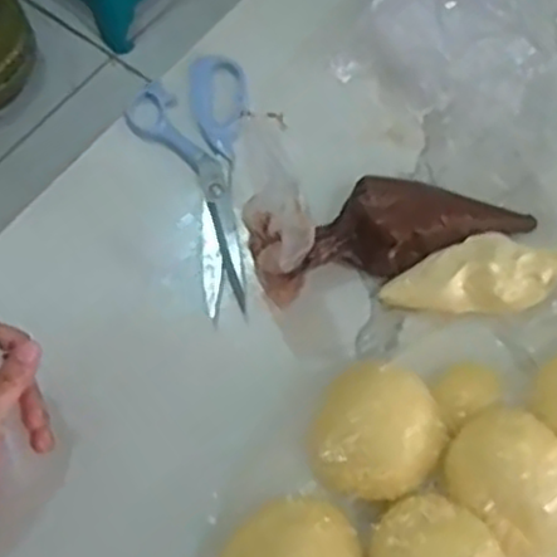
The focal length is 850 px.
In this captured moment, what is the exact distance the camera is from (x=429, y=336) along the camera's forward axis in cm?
53.1

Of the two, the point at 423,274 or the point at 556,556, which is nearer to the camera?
the point at 556,556

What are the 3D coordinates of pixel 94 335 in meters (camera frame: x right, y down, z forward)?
(-0.116, 0.035, 0.570)

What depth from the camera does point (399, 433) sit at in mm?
514

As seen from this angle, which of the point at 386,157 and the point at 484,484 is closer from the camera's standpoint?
the point at 484,484

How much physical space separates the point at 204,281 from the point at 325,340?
0.293 ft

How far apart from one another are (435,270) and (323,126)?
0.445 feet

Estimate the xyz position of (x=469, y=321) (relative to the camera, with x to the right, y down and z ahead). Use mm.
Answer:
(121, 27, 530)

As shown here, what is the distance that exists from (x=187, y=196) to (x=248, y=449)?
0.177 metres

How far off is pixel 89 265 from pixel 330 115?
0.631 ft

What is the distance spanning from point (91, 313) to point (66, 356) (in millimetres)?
31

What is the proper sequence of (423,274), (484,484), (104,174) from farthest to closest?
(104,174) > (423,274) > (484,484)

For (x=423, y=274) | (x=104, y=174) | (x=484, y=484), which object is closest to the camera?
(x=484, y=484)

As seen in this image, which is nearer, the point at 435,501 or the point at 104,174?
the point at 435,501

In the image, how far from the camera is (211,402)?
54.7 cm

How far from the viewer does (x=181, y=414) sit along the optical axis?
547 millimetres

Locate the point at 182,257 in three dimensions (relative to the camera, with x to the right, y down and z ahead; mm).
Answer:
(-62, -15, 578)

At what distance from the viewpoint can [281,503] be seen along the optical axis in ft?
1.678

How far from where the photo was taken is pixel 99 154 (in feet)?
2.033

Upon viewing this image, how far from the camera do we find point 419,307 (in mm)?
534

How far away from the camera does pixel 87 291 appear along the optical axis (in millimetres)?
582

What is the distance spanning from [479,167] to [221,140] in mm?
182

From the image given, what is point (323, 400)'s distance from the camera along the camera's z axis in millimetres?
533
